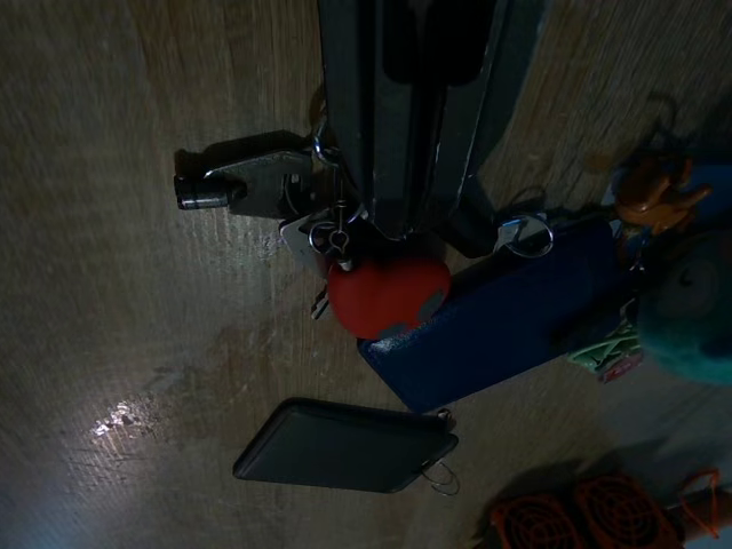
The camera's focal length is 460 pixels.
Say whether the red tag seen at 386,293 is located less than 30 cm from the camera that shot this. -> Yes.
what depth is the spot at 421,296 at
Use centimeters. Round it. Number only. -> 15
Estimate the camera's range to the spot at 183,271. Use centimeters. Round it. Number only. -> 14
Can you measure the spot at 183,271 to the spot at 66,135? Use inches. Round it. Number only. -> 2
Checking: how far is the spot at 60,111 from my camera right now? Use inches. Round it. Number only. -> 4
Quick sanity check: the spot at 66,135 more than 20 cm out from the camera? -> No.
